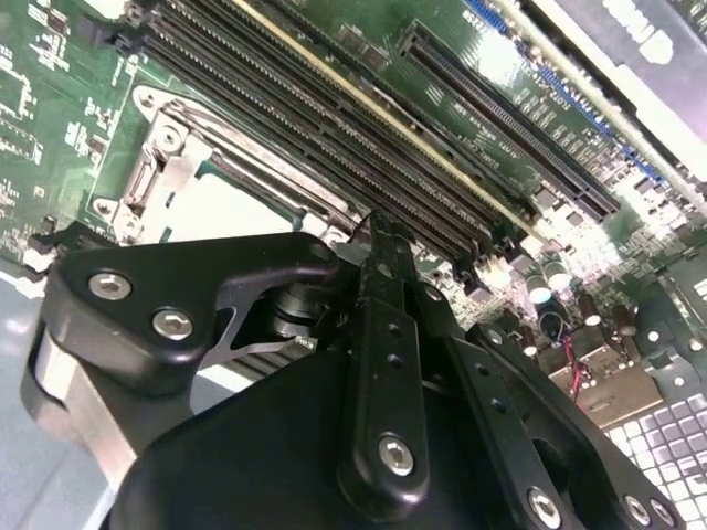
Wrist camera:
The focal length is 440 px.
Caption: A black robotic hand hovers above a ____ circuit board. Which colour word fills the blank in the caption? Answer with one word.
green
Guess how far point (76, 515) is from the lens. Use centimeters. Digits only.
16.6
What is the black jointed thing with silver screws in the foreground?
It is a robotic hand or gripper.
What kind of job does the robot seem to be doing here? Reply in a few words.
working on a computer motherboard
